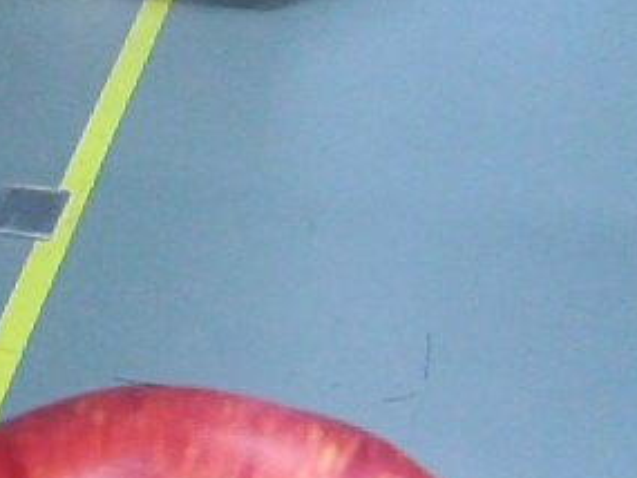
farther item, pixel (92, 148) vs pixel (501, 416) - Pixel (92, 148).
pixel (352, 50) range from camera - 2.1 metres.
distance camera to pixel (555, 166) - 1.8 metres.
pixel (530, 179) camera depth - 1.8 metres.
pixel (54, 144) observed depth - 1.9 metres.
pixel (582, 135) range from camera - 1.9 metres.
